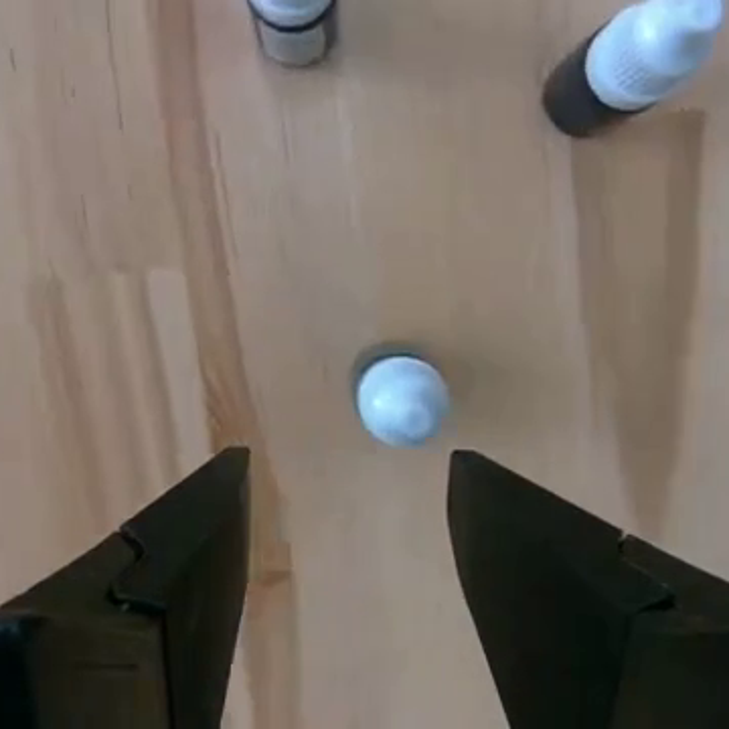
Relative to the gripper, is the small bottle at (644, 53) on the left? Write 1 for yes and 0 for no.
0

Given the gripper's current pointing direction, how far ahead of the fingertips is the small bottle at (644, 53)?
2.7 cm

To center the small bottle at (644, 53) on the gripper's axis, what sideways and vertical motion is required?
4.9 cm to the right and 6.8 cm up

